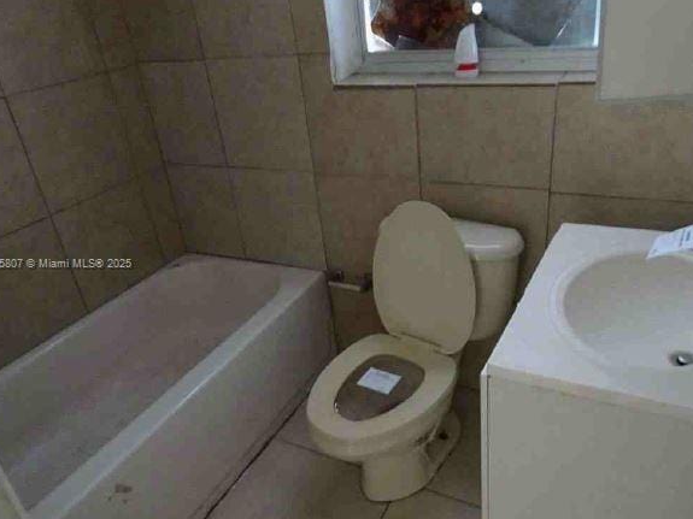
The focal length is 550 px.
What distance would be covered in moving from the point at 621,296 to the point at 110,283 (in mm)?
1671

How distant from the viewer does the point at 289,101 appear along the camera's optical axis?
176 centimetres

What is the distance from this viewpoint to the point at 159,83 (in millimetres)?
1978

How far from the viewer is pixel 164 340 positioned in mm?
2165

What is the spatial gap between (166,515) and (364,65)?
1467mm

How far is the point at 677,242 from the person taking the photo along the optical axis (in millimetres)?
1101

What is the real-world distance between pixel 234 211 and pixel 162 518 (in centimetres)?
107

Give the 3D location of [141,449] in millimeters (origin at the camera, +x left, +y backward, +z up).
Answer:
(517, -1383, -480)

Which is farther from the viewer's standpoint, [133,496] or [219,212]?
[219,212]

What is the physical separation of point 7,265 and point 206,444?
0.82m

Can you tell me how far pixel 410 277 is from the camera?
160 cm

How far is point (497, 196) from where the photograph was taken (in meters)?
1.57

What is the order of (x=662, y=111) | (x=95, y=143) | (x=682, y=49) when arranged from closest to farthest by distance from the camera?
1. (x=682, y=49)
2. (x=662, y=111)
3. (x=95, y=143)

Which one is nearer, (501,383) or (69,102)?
(501,383)

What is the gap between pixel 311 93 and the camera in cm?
171

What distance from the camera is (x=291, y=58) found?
1694 millimetres

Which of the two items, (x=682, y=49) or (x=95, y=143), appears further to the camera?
(x=95, y=143)

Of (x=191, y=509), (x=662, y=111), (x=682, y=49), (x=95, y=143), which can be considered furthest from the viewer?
(x=95, y=143)

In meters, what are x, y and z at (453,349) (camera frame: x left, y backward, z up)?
(-0.31, -1.60, -0.27)

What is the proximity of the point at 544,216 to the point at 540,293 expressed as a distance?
51 cm

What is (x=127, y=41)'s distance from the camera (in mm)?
1947

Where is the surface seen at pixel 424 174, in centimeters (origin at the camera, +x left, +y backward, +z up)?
(-24, -165, 26)

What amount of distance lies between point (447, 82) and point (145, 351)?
1.47 metres
